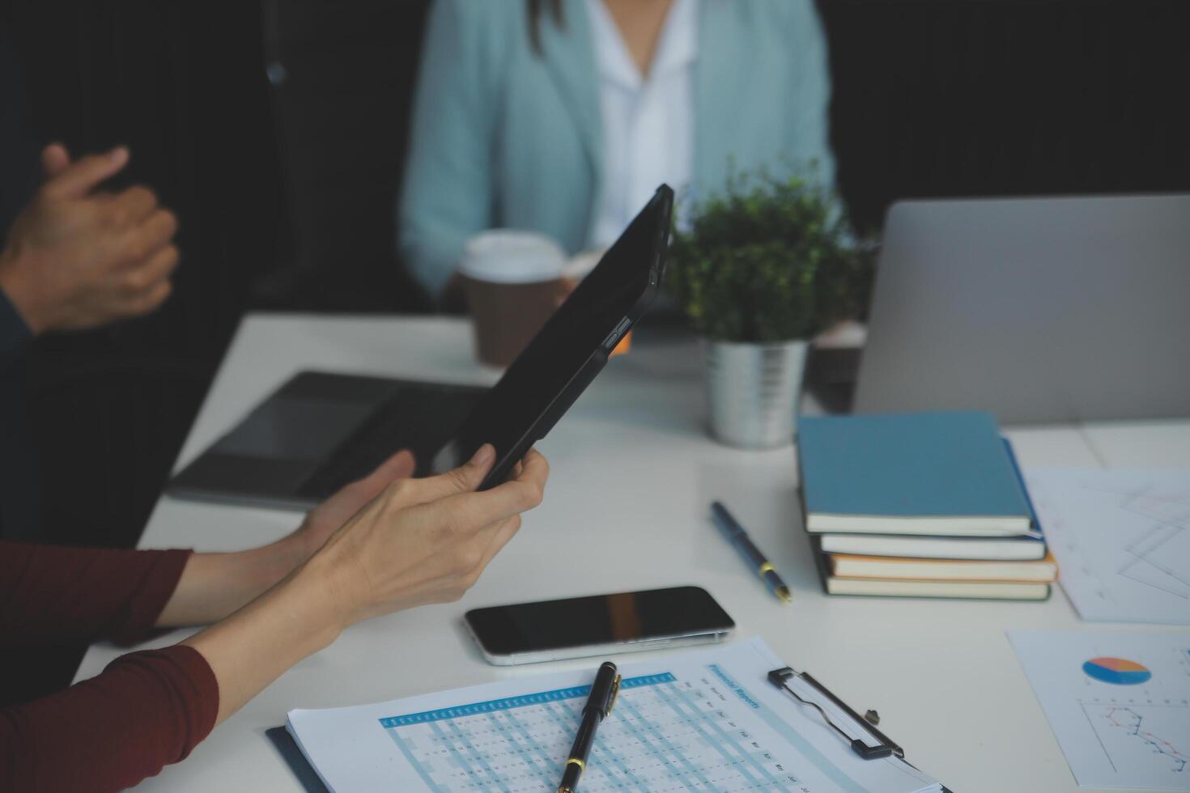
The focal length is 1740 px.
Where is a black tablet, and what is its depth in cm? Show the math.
Position in the image: (567, 346)
Endpoints: (445, 470), (671, 189)
Size in the image = sqrt((671 - 445)**2 + (470 - 189)**2) = 361 px
True size ~ 20.6 cm
Depth = focal length * true size / size in the image = 1740 * 20.6 / 361 = 99.3 cm
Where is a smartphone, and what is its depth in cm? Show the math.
Position in the image: (597, 625)
Endpoints: (471, 633), (726, 615)
Size in the image = sqrt((726 - 471)**2 + (633 - 615)**2) = 256 px
True size ~ 14.6 cm
Depth = focal length * true size / size in the image = 1740 * 14.6 / 256 = 99.2 cm
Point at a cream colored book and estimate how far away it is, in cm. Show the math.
Position in the image: (944, 569)
Endpoints: (830, 566), (1056, 570)
Size in the image = sqrt((1056 - 830)**2 + (570 - 566)**2) = 226 px
True size ~ 13.4 cm
Depth = focal length * true size / size in the image = 1740 * 13.4 / 226 = 103.2 cm
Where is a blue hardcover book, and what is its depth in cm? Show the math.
Position in the image: (909, 474)
Endpoints: (800, 465), (1023, 489)
Size in the image = sqrt((1023 - 800)**2 + (489 - 465)**2) = 224 px
True size ~ 13.8 cm
Depth = focal length * true size / size in the image = 1740 * 13.8 / 224 = 107.2 cm
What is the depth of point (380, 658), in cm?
98.3
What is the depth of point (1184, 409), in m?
1.25
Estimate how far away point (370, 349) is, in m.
1.44
